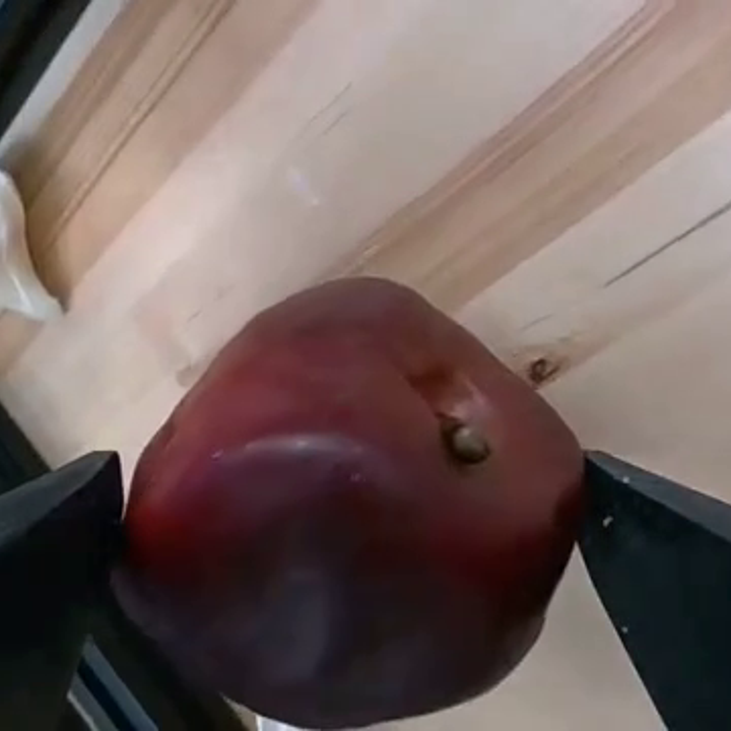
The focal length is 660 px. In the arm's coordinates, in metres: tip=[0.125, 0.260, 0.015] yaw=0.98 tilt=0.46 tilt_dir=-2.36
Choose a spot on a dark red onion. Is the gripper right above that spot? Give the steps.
Dark red onion: at (348, 498)
Spot straight below the gripper: (354, 486)
Offset right in the image ≈ 0.012 m
Offset up in the image ≈ 0.015 m
Image right, in the arm's axes = (cos(yaw), sin(yaw)) = (cos(0.98), sin(0.98)) = (0.557, 0.830)
Image up, in the arm's axes = (-sin(yaw), cos(yaw)) = (-0.830, 0.557)
Move = offset right × image right + offset up × image up = 0.012 × (0.557, 0.830) + 0.015 × (-0.830, 0.557) = (-0.006, 0.018) m
New position = tip + move = (0.125, 0.260) + (-0.006, 0.018) = (0.119, 0.278) m
Length of the move = √((-0.006)² + 0.018²) = 0.019 m
Lined up (within 0.02 m)? 0.019 < 0.02, so yes
